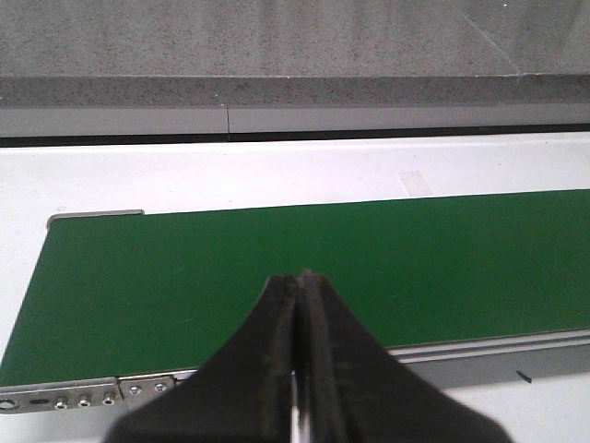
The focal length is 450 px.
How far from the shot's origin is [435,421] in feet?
0.179

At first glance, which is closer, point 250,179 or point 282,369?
point 282,369

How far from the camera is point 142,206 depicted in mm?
501

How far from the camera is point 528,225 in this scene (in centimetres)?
41.1

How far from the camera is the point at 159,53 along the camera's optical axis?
567mm

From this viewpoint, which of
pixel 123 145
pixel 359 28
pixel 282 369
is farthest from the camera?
pixel 359 28

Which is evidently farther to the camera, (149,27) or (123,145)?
(149,27)

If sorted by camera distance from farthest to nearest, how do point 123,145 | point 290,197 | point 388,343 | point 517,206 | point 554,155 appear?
point 554,155, point 123,145, point 290,197, point 517,206, point 388,343

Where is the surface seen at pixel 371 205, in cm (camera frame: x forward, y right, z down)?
(42.3, 7.1, 0.4)

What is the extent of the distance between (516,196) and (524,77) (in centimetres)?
22.5

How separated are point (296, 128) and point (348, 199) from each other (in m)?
0.139

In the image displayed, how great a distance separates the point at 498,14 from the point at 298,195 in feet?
1.624

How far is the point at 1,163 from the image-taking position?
540 millimetres

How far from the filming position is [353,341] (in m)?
0.074

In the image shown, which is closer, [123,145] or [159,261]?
[159,261]

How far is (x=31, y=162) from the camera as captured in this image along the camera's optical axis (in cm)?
54.5

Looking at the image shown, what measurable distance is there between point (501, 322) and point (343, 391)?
31.6 centimetres

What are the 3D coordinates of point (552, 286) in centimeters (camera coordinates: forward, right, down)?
(36.1, 20.3, 6.8)

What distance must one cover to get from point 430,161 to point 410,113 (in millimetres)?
73

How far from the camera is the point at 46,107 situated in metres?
0.539

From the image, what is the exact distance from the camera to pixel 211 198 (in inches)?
20.39

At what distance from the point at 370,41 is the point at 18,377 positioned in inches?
22.03

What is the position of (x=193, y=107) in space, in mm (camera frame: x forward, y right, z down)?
(560, -127, -115)
